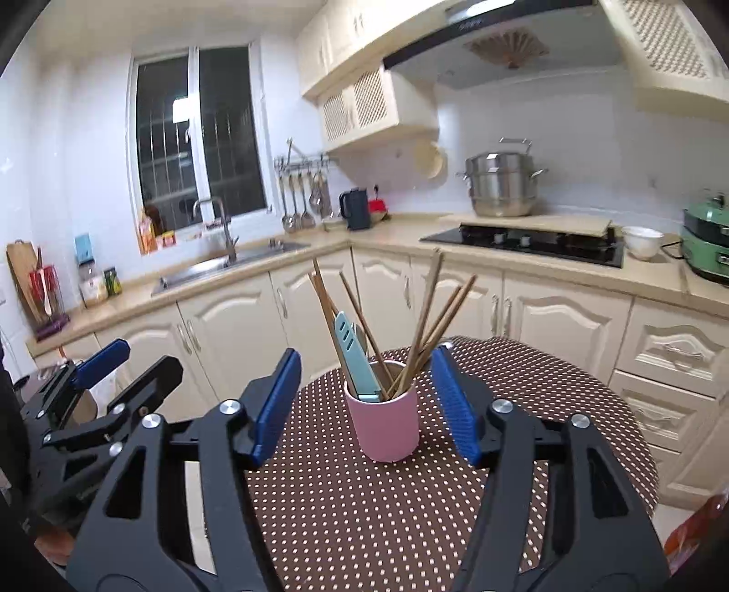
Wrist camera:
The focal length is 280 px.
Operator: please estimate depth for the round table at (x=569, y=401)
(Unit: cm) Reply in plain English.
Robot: Close to 30.8 cm.
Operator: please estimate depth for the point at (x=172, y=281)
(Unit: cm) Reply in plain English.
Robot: Close to 112.0 cm.
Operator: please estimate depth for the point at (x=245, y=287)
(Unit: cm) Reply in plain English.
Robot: Close to 110.9 cm.
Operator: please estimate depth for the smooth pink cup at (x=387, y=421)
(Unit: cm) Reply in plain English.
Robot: Close to 27.2 cm.
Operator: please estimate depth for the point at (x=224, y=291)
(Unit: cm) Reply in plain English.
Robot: Close to 105.7 cm.
